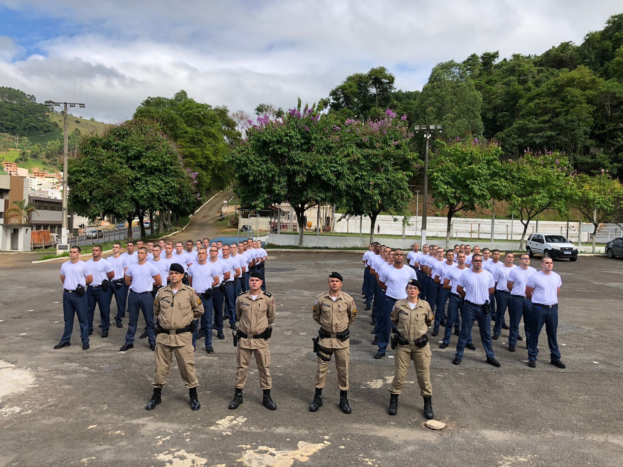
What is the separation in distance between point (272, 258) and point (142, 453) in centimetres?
2160

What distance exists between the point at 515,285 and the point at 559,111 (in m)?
56.3

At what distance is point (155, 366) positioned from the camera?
22.9ft

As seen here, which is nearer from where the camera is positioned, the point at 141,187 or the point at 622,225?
the point at 141,187

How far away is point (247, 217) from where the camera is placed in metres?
53.9

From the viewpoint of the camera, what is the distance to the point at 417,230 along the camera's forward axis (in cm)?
4369

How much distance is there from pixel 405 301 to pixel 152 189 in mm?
27720

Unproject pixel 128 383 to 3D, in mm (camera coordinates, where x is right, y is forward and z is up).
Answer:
(-2758, 6496, -2260)

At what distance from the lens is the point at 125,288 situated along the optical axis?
10.1 m

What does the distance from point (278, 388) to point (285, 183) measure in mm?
23284

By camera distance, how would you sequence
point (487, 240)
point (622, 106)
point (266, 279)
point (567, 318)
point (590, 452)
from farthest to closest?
1. point (622, 106)
2. point (487, 240)
3. point (266, 279)
4. point (567, 318)
5. point (590, 452)

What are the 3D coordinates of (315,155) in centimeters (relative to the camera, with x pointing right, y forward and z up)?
(30, 2888, 525)

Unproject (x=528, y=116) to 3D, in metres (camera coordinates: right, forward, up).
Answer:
(28.93, 57.50, 15.59)

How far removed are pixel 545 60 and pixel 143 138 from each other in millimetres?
76240

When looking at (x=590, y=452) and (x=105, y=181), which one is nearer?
(x=590, y=452)

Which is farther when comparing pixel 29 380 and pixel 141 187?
pixel 141 187

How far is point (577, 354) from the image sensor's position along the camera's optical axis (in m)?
8.30

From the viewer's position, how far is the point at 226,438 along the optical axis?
4.89m

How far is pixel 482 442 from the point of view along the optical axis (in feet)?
16.2

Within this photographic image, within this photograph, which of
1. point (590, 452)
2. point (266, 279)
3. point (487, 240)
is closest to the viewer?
point (590, 452)

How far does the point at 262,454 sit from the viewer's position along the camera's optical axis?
15.0 feet

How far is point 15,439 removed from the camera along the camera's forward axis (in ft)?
15.8

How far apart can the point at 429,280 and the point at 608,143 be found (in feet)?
179
